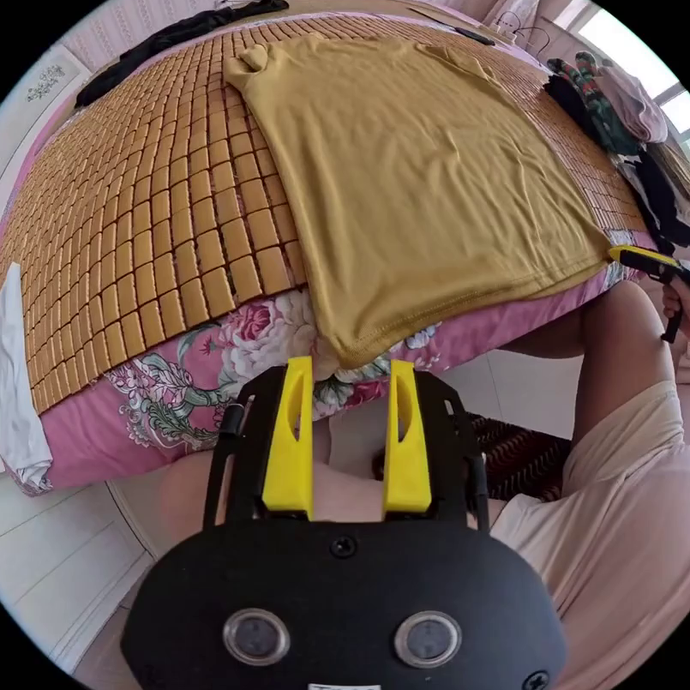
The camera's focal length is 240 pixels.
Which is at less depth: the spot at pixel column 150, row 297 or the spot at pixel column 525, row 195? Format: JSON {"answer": "spot at pixel column 150, row 297"}
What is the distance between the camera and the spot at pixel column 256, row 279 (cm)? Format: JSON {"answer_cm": 18.6}
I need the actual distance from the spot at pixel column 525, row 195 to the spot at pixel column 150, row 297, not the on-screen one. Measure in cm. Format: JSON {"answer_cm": 44.4}
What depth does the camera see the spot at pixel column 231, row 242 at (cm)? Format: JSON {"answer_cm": 18.8}
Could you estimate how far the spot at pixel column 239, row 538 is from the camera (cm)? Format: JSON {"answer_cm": 4.3}
